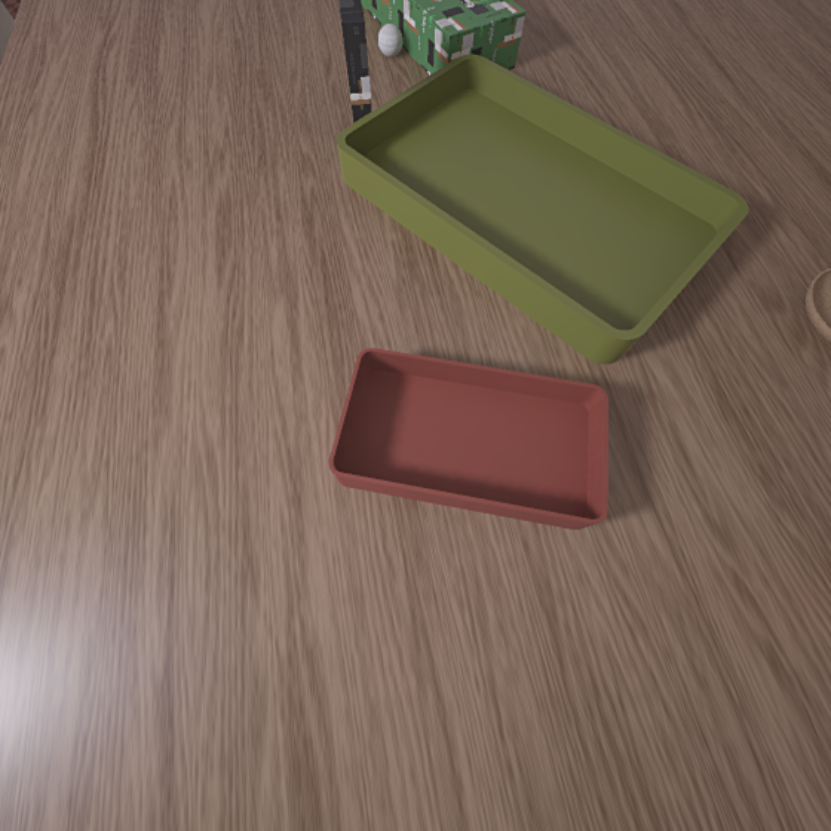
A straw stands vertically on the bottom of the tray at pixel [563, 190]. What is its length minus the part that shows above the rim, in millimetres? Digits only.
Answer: 29
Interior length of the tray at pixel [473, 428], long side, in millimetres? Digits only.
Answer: 177
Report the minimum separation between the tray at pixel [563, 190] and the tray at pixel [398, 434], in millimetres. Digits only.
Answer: 40
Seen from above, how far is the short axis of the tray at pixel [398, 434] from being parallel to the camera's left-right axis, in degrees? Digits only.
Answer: 81
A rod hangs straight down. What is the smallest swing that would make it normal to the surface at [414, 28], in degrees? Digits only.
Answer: 90
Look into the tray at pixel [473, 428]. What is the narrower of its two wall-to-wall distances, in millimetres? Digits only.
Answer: 94
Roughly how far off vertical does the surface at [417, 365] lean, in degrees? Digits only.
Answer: 1
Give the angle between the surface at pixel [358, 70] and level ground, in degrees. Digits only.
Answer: 90
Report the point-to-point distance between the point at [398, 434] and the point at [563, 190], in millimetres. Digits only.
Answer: 299
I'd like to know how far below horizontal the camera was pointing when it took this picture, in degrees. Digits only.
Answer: 67
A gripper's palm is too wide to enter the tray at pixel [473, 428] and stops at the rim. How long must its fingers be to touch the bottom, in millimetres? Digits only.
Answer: 28
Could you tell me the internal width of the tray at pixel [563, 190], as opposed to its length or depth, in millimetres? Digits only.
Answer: 191
